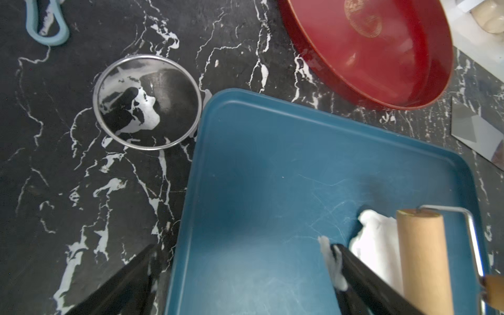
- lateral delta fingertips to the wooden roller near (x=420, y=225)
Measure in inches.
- right by 6 inches
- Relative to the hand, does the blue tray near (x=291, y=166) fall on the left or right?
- right
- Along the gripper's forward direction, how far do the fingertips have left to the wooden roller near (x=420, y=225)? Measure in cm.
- 5 centimetres
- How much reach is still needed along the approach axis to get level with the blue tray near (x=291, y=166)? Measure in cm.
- 10 centimetres
